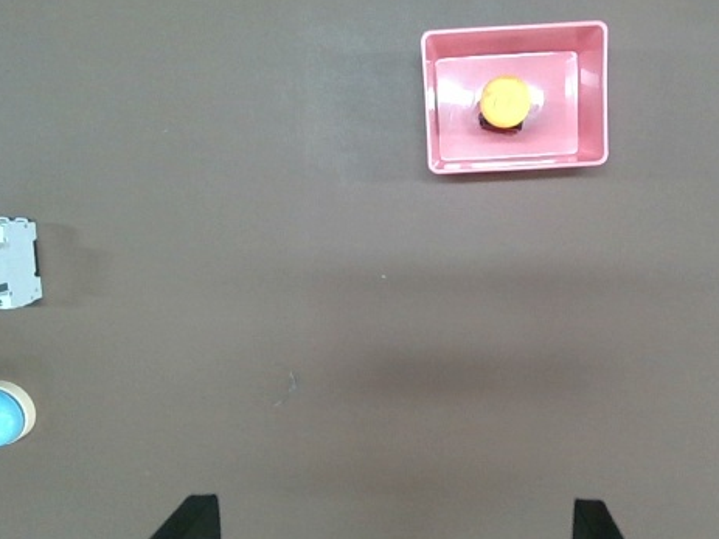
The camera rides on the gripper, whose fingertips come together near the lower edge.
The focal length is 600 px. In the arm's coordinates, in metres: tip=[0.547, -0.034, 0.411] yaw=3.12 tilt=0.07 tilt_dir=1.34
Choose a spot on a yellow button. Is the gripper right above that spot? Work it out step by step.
Yellow button: at (505, 103)
Spot straight below the gripper: (432, 280)
Gap right in the image ~ 0.059 m
Gap up in the image ~ 0.150 m
Image right, in the arm's axes = (cos(yaw), sin(yaw)) = (cos(3.12), sin(3.12)) = (-1.000, 0.022)
Image up, in the arm's axes = (-sin(yaw), cos(yaw)) = (-0.022, -1.000)
Move = gap right * image right + gap up * image up = 0.059 * (-1.000, 0.022) + 0.150 * (-0.022, -1.000) = (-0.062, -0.149) m
Goal = tip + move = (0.547, -0.034) + (-0.062, -0.149) = (0.485, -0.183) m
Distance to move = sqrt((-0.062)**2 + (-0.149)**2) = 0.161 m
Lined up (within 0.02 m)? 0.161 >= 0.02, so no
